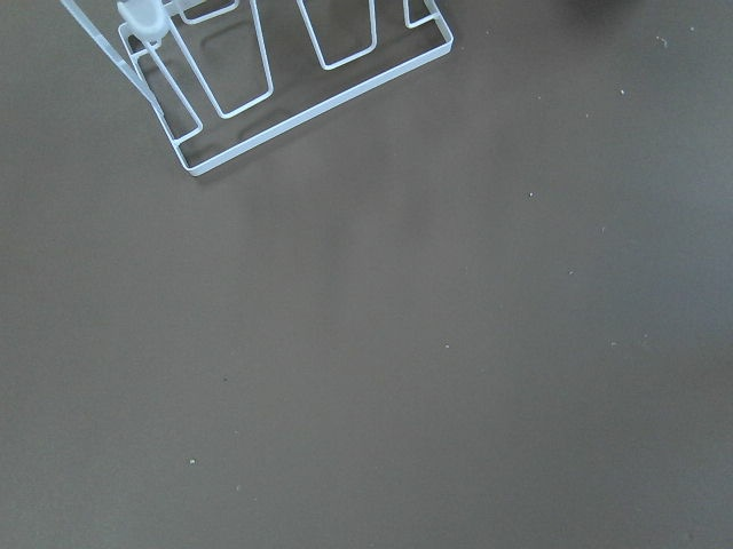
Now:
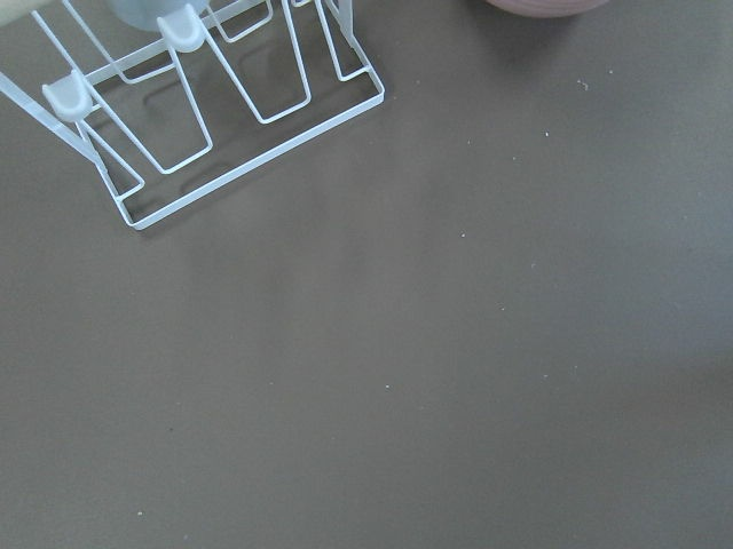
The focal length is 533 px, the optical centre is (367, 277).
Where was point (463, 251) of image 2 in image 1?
[529, 209]
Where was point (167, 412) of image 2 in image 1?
[221, 362]
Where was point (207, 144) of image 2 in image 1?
[268, 89]
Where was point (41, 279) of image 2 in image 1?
[96, 222]
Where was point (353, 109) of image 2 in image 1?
[419, 57]
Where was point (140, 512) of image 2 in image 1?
[192, 461]
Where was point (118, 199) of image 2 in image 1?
[175, 143]
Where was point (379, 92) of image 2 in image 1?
[447, 40]
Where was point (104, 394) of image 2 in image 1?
[158, 340]
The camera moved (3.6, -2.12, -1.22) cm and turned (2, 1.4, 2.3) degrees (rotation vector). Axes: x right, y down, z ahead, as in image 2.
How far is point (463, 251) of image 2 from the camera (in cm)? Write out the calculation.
In image 1: (529, 209)
Lens distortion: small
Corrected for the turn = (529, 209) rotated by (-2, -1.4, -2.3) degrees = (512, 222)
Disparity in x = 512 - 463 = 49 px
Pixels from centre = 512 - 367 = 145 px
Depth = (focal length * move right - pixels from centre * move ahead) / disparity = (533 * 3.6 - 145 * (-1.22)) / 49 = (1918.8 - (-176.9)) / 49 = 2095.7 / 49 = 42.8 cm
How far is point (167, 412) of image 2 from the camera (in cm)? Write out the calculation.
In image 1: (221, 362)
Lens distortion: small
Corrected for the turn = (221, 362) rotated by (-2, -1.4, -2.3) degrees = (210, 388)
Disparity in x = 210 - 167 = 43 px
Pixels from centre = 210 - 367 = -157 px
Depth = (focal length * move right - pixels from centre * move ahead) / disparity = (533 * 3.6 - (-157) * (-1.22)) / 43 = (1918.8 - 191.54) / 43 = 1727.26 / 43 = 40.2 cm
